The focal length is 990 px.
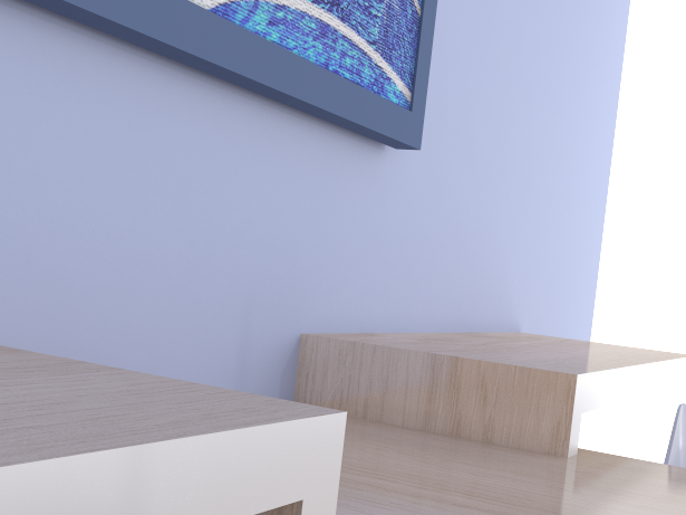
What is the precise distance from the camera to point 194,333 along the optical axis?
139 cm

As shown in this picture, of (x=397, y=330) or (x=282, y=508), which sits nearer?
(x=282, y=508)

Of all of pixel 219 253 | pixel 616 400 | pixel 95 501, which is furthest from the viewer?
pixel 616 400

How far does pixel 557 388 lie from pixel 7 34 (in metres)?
0.91

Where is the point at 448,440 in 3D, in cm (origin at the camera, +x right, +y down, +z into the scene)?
(16, 27, 149)

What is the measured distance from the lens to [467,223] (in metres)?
2.36

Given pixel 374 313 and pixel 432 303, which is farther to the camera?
pixel 432 303

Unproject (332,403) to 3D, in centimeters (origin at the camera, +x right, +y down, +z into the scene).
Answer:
(-2, 24, 164)

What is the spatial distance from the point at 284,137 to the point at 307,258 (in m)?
0.22

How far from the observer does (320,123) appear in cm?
166

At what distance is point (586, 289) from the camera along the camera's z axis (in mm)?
3486

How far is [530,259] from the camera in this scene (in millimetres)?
2847

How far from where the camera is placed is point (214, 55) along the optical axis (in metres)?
1.25

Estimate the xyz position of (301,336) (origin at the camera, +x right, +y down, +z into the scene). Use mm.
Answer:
(-70, 134, 1669)

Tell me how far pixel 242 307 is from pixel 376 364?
25cm

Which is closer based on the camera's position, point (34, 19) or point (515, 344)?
point (34, 19)

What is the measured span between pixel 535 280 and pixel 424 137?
0.98 metres

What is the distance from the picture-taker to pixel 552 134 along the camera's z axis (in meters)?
2.92

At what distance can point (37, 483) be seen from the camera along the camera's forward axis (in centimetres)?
47

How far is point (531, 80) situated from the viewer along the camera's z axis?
2688mm

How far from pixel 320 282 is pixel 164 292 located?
0.45 m

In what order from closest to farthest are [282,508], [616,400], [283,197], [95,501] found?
[95,501] → [282,508] → [283,197] → [616,400]

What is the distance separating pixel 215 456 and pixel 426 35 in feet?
4.46
